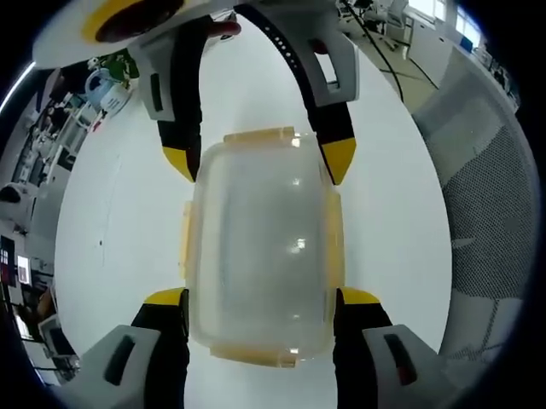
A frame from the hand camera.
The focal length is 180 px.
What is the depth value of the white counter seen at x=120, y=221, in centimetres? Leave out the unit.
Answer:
24.5
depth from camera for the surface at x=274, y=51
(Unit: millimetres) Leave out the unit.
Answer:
316
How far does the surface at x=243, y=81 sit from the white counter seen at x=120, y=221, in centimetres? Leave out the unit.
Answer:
35.2
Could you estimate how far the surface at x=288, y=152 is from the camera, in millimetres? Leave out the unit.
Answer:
193
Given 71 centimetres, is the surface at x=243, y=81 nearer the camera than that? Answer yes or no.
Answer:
Yes
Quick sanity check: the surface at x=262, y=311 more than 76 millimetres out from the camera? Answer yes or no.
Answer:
Yes
